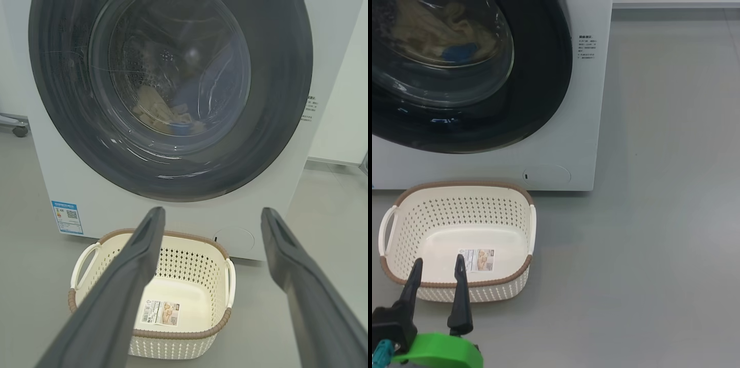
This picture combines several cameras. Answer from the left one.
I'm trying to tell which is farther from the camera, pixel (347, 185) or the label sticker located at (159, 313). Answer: pixel (347, 185)
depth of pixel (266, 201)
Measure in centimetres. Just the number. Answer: 56.7
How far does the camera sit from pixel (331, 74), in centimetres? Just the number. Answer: 40.0
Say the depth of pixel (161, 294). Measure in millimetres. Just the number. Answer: 616
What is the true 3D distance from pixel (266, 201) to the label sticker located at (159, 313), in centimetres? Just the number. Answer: 35.2
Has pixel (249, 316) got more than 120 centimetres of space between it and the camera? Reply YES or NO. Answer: NO
